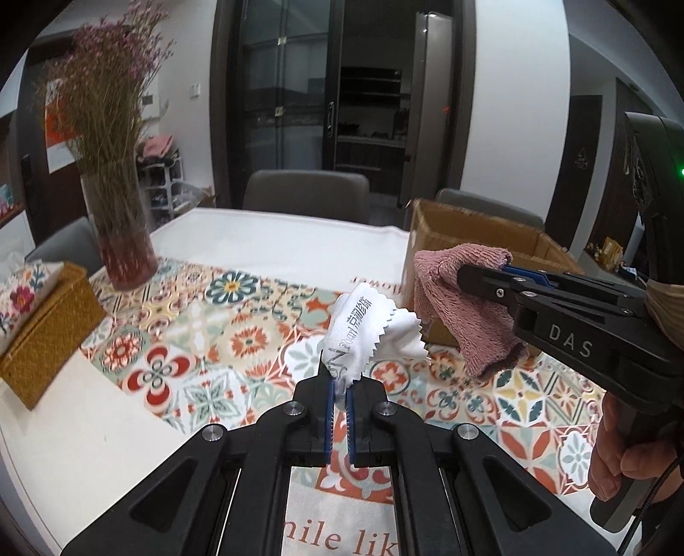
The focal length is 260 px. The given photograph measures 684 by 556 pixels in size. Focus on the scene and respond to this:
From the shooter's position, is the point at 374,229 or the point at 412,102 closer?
the point at 374,229

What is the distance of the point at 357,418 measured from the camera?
0.252ft

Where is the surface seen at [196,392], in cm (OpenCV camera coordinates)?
(-16.5, 11.7, 25.6)

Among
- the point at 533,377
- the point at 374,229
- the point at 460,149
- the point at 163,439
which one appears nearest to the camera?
the point at 163,439

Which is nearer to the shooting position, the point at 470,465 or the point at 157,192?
the point at 470,465

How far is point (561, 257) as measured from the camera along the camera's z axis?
0.28m

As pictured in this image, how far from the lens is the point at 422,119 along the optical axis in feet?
4.14

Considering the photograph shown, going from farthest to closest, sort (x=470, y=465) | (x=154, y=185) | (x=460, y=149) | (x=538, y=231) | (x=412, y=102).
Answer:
(x=154, y=185), (x=412, y=102), (x=460, y=149), (x=538, y=231), (x=470, y=465)

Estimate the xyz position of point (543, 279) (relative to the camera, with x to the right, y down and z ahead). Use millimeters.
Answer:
(122, -7, 123)

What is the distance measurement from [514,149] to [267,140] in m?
1.48

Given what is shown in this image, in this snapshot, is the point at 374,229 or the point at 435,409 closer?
the point at 435,409

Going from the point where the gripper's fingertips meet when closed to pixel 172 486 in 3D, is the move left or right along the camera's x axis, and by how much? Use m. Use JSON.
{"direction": "left", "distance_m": 0.044}

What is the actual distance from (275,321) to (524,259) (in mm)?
328

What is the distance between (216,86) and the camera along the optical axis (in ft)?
3.85

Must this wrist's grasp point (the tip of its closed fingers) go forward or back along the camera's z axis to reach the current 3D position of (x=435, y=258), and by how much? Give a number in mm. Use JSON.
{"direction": "forward", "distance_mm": 34}

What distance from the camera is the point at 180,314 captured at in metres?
0.36

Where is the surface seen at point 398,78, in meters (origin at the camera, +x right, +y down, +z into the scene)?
(0.740, -2.640, 2.416)

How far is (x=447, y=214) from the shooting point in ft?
1.21

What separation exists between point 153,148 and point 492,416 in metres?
2.11

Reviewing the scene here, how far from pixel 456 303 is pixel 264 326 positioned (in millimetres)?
272

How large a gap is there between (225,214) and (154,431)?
25.21 inches

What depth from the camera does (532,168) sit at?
1.03 meters

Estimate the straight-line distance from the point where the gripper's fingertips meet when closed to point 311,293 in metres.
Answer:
0.29

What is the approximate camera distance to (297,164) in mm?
1517

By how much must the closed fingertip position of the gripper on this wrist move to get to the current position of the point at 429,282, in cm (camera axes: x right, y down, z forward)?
(5.7, -4.0, 3.0)

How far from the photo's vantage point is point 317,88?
46.78 inches

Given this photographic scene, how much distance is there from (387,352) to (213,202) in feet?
6.17
